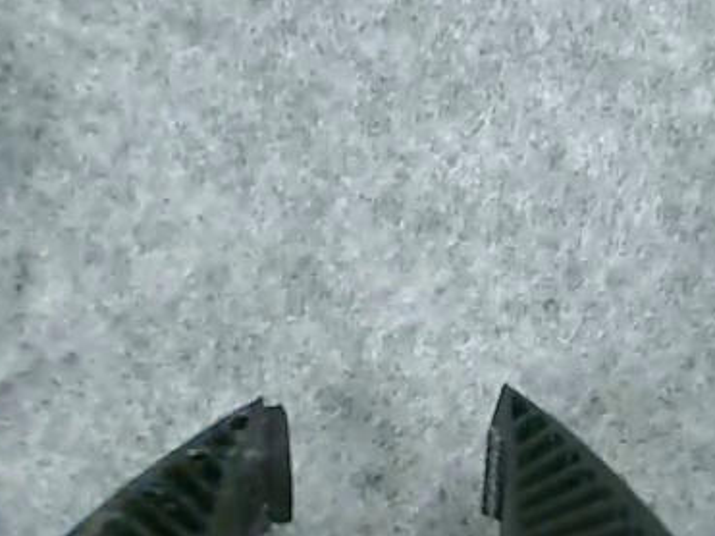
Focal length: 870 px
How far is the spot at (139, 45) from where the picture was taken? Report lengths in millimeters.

140 millimeters.

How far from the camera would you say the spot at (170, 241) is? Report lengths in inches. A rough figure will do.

6 inches.

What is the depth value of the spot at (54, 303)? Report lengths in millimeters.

138 millimeters.

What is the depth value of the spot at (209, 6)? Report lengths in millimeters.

142 millimeters.

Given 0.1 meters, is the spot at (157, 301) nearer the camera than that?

No.

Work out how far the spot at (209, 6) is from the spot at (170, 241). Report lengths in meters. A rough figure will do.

0.04 meters.

